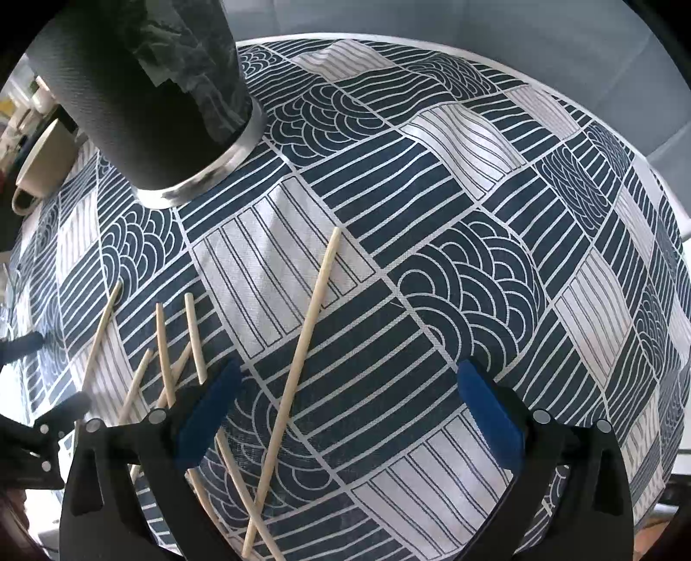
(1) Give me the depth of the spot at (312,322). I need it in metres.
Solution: about 0.118 metres
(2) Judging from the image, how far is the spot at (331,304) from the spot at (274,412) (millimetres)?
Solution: about 57 millimetres
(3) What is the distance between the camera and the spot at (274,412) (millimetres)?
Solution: about 108 millimetres
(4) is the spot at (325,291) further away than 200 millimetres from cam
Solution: no
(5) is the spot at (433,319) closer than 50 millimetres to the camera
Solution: no
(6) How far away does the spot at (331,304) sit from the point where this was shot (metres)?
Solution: about 0.120 metres
